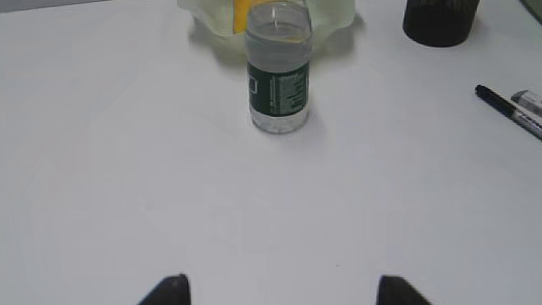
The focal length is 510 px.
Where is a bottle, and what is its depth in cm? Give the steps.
Position in the image: (277, 36)
Endpoints: (245, 39), (310, 39)
Span in pixels = 310 − 245 = 65 px
Actual span ≈ 5.6 cm
Distance from the camera = focal length × actual span ÷ span in pixels = 510 × 5.6 ÷ 65 = 43.9 cm
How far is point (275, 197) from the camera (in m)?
0.450
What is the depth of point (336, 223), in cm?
43.0
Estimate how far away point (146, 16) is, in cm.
64.4
